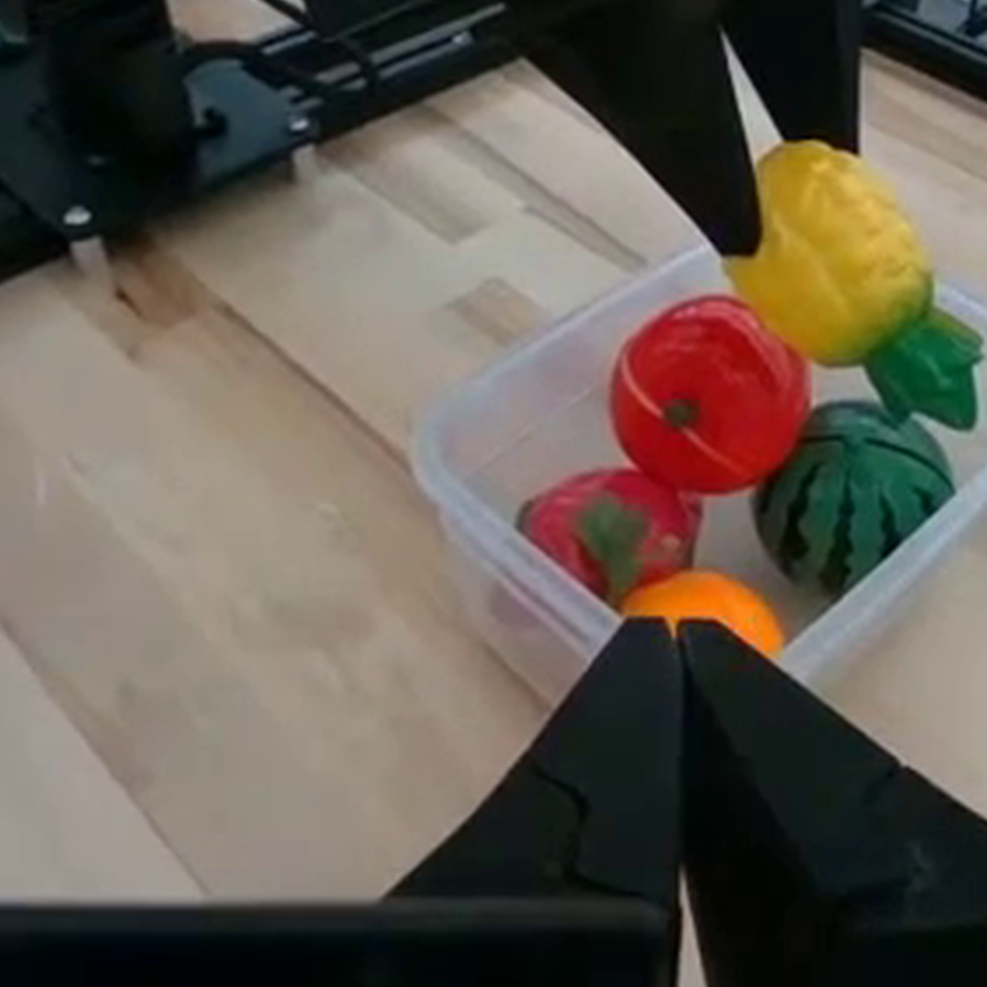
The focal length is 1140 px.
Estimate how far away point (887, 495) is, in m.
0.325
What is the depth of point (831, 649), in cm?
25.8
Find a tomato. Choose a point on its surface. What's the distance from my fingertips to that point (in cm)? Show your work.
Where the fingertips would meet: pixel (692, 665), depth: about 10.9 cm
Tomato: pixel (708, 390), depth: about 31.8 cm
Ahead = object depth - fingertip depth = 31.8 - 10.9 = 20.9 cm
Right of the fingertips: about 2.5 cm
Down from the fingertips: about -4.1 cm
Distance = sqrt(ahead^2 + right^2 + down^2) = sqrt(20.9^2 + 2.5^2 + (-4.1)^2) = 21.4 cm
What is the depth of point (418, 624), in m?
0.358
